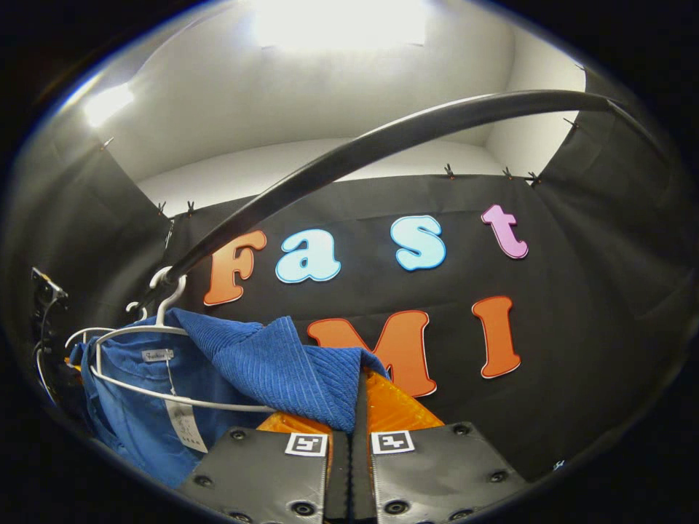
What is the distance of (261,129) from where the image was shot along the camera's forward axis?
6.495 feet

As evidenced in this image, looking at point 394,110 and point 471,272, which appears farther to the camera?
point 394,110

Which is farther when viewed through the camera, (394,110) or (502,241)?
(394,110)

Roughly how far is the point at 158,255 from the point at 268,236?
682 mm

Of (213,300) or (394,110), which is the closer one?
(213,300)

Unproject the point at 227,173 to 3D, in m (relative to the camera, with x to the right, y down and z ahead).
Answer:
(-1.259, -1.054, 2.029)

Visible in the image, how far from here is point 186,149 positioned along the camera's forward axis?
78.42 inches

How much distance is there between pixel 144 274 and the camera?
0.796 metres

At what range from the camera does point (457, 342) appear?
55.7cm

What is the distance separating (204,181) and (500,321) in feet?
9.056

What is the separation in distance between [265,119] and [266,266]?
207.1cm

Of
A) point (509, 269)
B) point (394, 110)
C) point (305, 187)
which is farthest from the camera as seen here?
point (394, 110)

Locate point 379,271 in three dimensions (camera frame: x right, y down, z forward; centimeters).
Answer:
(9.0, 3.1, 68.8)

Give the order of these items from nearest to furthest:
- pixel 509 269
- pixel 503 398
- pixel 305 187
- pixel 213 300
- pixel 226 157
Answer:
1. pixel 305 187
2. pixel 503 398
3. pixel 509 269
4. pixel 213 300
5. pixel 226 157

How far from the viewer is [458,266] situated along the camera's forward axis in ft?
2.141

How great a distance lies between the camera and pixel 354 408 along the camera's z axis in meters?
0.085

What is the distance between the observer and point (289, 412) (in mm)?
82

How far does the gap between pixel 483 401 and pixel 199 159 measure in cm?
344.6

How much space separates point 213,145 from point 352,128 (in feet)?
5.277

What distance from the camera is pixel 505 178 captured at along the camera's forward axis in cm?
82.5

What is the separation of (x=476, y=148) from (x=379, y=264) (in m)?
2.253

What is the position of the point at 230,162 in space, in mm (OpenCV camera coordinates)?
(-1314, -1266, 2137)

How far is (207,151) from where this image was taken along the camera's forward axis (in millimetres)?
2117
